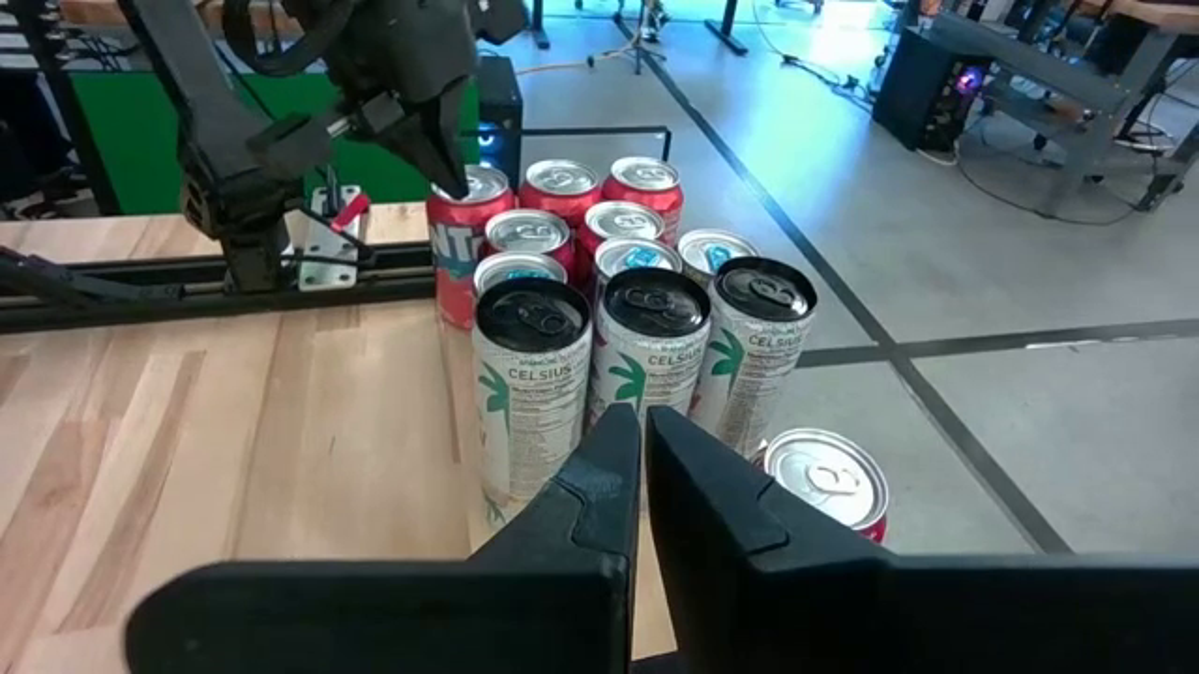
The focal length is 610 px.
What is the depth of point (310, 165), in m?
0.331
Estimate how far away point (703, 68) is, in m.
3.869
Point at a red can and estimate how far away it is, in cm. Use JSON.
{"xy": [459, 216], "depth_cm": 42.5}
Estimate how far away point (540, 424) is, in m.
0.286
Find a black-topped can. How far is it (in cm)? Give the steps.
Position in the image: (531, 337)
Endpoints: (476, 400), (583, 400)
Size in pixels = 583 - 476 = 107 px
Actual size: about 5.1 cm
Depth = focal length * actual size / size in pixels = 610 * 5.1 / 107 = 29.1 cm
